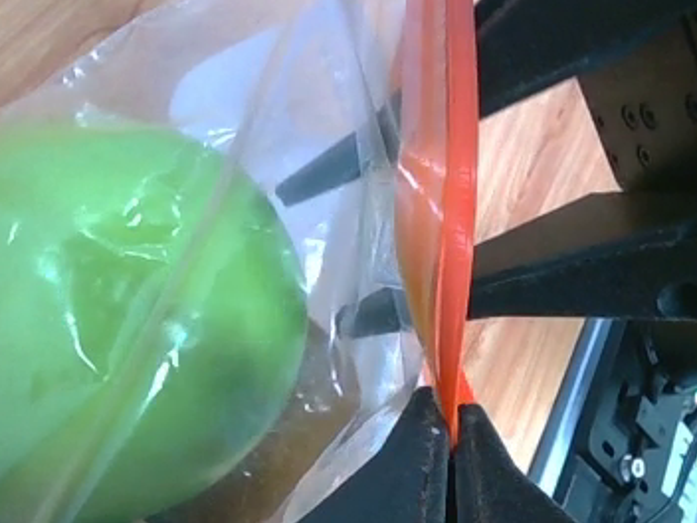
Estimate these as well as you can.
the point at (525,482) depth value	9.5 centimeters
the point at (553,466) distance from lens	36.3 centimeters
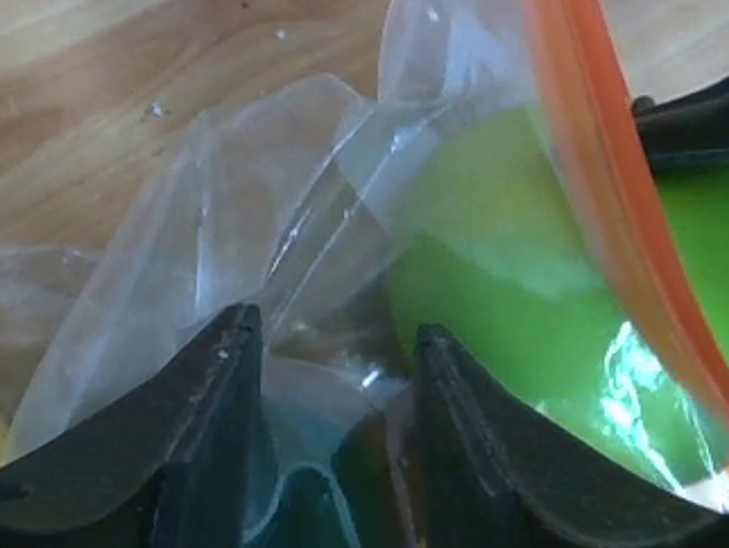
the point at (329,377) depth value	16.6 centimeters
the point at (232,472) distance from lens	11.6 centimeters
